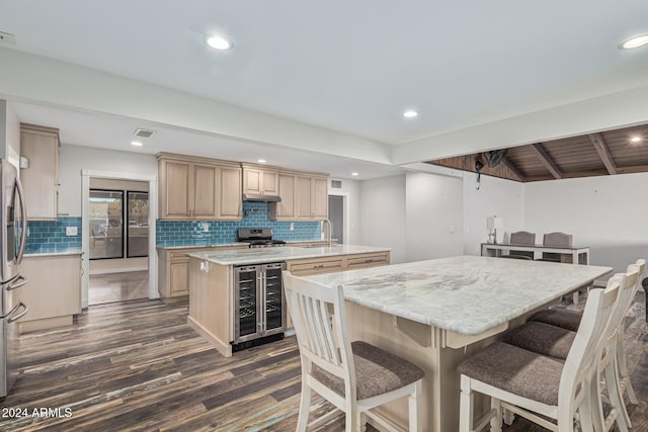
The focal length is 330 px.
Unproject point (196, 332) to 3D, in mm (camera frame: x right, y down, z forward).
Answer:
(-1405, 1287, 3617)

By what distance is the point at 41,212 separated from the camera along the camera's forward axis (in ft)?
12.1

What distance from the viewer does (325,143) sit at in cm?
376

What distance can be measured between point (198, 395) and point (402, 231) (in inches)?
221

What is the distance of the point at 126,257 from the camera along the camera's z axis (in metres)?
7.86

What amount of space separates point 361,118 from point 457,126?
116 cm

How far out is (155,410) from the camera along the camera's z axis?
214 cm

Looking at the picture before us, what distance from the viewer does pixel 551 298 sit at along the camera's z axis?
1717 millimetres

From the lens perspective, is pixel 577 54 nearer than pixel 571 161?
Yes

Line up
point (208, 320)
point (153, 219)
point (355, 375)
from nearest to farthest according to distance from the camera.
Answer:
point (355, 375) < point (208, 320) < point (153, 219)

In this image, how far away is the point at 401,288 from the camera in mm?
1889

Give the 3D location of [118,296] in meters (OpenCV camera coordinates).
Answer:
(-3.32, 1.31, 5.30)

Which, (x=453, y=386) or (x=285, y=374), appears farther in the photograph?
(x=285, y=374)

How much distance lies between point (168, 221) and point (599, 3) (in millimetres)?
5450

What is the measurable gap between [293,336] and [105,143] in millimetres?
3597

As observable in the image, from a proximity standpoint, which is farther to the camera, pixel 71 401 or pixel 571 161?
pixel 571 161

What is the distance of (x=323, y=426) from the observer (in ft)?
6.53

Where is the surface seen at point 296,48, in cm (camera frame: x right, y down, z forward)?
(-17, -105, 204)

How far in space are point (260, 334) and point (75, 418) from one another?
1.53m

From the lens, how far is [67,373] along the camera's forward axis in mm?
2646

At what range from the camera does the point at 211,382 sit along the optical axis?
2.50 m

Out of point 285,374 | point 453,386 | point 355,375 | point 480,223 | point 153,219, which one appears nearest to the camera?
point 355,375

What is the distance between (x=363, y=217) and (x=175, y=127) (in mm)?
5887
